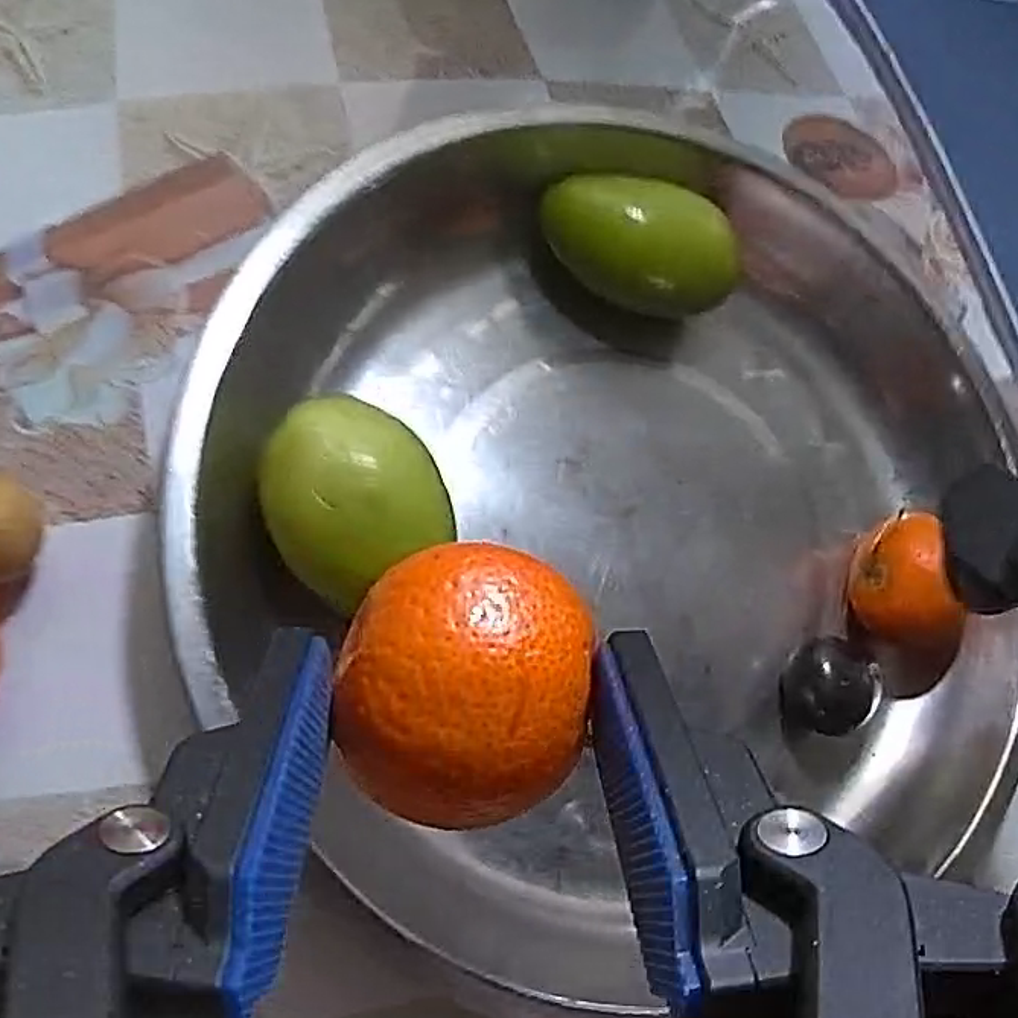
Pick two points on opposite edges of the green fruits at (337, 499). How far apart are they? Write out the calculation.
Physical size: about 3.8 cm
Edges: (274, 547), (420, 438)
Size in the image = sqrt((420 - 274)^2 + (547 - 438)^2) = 182 px
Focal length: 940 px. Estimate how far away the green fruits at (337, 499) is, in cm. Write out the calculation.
Distance from the camera = focal length * physical size / size in the image = 940 * 3.8 / 182 = 19.6 cm
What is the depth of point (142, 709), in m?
0.192
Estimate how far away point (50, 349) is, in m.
0.218
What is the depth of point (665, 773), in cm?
8.4
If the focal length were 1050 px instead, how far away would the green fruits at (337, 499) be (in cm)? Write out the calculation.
Distance from the camera = focal length * physical size / size in the image = 1050 * 3.8 / 182 = 21.9 cm
